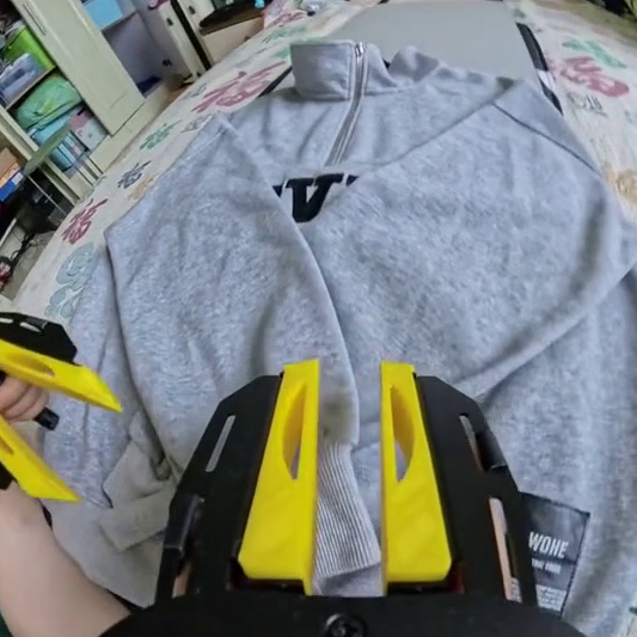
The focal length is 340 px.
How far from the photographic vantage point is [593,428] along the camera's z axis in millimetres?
176

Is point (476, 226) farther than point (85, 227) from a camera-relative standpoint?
No

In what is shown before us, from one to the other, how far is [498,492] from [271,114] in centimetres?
57.7

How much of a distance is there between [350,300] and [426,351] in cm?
7.3

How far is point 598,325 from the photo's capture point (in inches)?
8.26

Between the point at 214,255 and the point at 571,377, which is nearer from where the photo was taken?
the point at 571,377

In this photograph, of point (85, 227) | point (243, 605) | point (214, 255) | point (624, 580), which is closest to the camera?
point (243, 605)

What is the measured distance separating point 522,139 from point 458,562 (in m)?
0.413

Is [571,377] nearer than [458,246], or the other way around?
[571,377]

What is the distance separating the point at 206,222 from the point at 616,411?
43.9cm

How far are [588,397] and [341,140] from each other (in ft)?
1.248

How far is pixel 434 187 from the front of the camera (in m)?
0.298

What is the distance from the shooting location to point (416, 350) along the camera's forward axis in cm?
23.2

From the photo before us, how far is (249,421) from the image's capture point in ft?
0.301

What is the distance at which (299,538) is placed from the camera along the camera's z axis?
0.060m

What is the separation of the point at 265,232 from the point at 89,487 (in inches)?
11.62

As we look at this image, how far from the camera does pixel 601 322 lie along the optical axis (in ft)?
0.698

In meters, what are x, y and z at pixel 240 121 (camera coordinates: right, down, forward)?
(-0.134, -0.333, 0.523)

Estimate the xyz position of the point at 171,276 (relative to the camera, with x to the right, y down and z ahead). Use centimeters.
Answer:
(-16.2, -4.9, 35.9)

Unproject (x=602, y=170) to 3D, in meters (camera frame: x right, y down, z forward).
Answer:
(0.321, -0.189, 0.290)

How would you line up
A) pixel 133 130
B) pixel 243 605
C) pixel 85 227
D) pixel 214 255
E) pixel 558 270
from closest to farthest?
pixel 243 605 < pixel 558 270 < pixel 214 255 < pixel 85 227 < pixel 133 130

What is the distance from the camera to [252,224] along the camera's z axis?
1.136 feet

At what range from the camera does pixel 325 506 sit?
17.9cm
